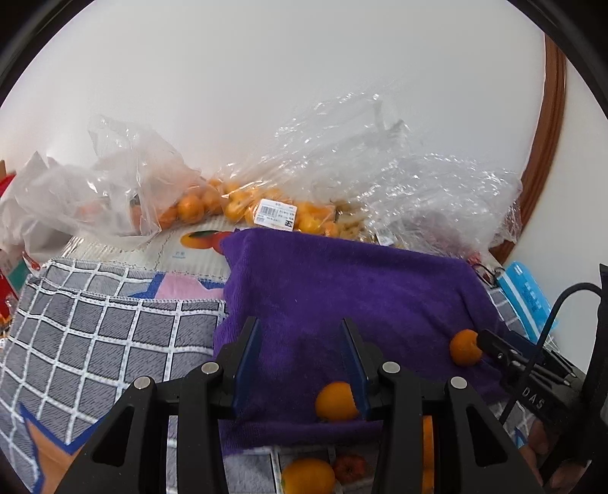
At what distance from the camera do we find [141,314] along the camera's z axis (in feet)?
0.582

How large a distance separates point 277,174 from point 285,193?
27 millimetres

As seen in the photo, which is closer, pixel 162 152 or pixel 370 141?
pixel 162 152

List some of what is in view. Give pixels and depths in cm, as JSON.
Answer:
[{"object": "grey checked cloth", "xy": [113, 342], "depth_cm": 14.9}, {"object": "deep purple terry towel", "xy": [361, 288], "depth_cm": 26.3}]

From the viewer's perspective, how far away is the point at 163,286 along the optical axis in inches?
8.17

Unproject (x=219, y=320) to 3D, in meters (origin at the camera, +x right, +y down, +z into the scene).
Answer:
(-0.071, 0.049, 0.191)

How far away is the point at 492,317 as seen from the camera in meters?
0.230

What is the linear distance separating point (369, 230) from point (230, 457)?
0.303 metres

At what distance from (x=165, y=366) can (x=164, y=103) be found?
1.233 ft

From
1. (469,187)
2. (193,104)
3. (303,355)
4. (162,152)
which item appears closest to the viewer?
(303,355)

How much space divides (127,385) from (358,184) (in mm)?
361

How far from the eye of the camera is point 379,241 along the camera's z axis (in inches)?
12.20

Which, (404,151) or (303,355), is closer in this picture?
(303,355)

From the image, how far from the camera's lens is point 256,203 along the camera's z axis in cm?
30.9

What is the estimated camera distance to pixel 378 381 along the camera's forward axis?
0.226 feet

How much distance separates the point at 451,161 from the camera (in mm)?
241

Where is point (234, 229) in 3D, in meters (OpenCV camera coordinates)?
(-0.090, -0.047, 0.309)

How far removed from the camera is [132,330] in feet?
0.534
